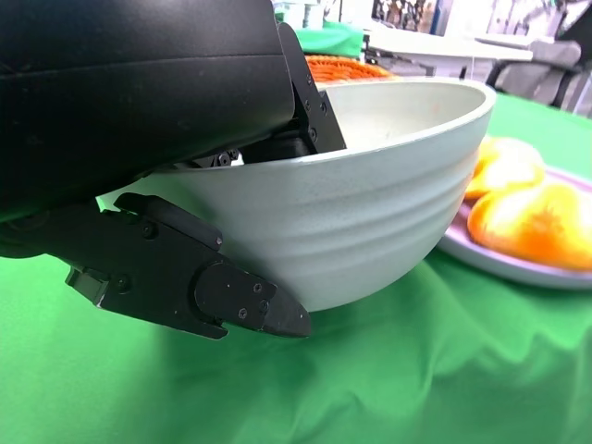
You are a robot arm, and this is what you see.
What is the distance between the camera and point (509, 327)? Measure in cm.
Approx. 20.9 centimeters.
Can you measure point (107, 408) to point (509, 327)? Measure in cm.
Approx. 21.3 centimeters.
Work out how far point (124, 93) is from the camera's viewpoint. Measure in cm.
Approx. 6.8 centimeters.
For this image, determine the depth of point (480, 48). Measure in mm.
Approx. 1241 millimeters.
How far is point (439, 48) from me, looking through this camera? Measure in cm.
Approx. 117.2 centimeters.
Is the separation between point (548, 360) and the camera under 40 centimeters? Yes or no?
Yes.
